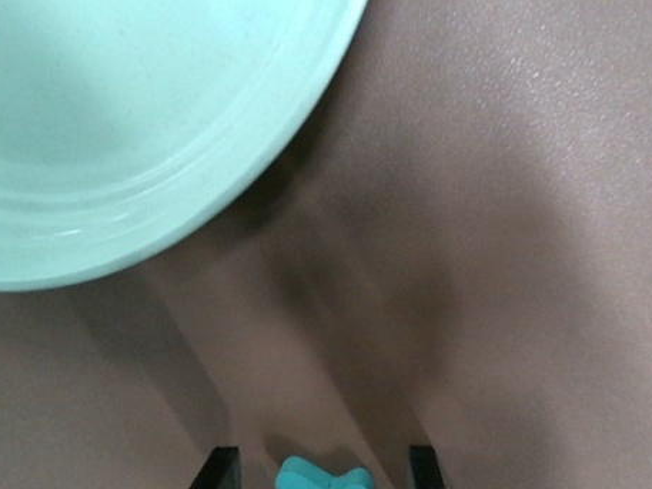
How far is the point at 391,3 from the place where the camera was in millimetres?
132

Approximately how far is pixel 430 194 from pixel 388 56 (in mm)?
35

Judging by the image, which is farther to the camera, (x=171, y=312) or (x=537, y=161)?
(x=171, y=312)

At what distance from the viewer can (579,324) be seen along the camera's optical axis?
0.447 ft

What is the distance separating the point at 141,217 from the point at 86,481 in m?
0.097

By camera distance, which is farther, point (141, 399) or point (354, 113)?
point (141, 399)

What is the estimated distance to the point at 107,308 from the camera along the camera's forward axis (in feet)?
0.532

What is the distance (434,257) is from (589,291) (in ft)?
0.130

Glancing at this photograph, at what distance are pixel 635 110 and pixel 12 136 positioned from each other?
0.158m

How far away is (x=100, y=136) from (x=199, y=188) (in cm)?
4.0

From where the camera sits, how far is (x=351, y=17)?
0.108m

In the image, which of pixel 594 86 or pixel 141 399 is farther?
pixel 141 399

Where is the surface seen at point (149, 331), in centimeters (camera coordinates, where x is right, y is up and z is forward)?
(-5.1, -2.5, 16.1)

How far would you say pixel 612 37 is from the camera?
0.124 meters

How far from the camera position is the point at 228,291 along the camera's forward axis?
15.4 centimetres

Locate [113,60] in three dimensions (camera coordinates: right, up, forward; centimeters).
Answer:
(-5.3, 4.6, 14.4)

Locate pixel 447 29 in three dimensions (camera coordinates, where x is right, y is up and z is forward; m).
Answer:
(0.029, 0.051, 0.131)

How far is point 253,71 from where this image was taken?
0.446 feet

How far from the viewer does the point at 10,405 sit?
0.577 ft

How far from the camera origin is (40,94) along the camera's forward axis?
14.9 cm

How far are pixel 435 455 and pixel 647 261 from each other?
75mm
